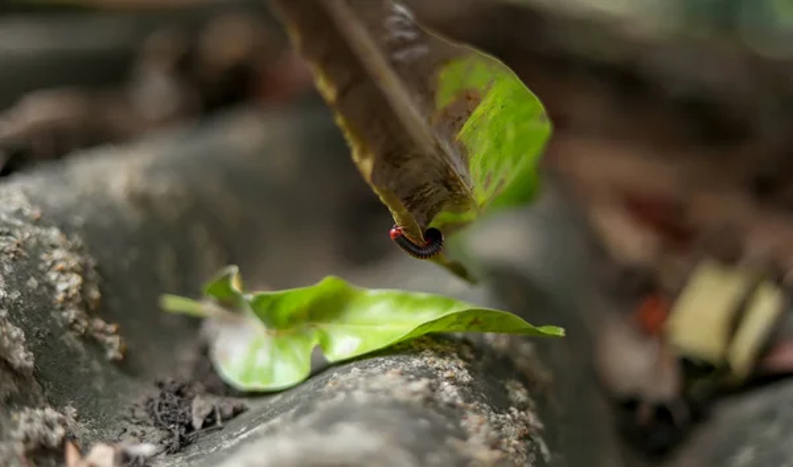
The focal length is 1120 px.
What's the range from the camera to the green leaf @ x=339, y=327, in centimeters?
27.4 centimeters
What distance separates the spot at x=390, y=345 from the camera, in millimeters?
267 millimeters
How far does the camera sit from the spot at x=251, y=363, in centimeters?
28.2 centimeters
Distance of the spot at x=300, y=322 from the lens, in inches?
11.0 inches
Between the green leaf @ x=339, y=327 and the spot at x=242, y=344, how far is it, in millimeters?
30 millimeters
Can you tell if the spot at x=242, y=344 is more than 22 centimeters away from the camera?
yes
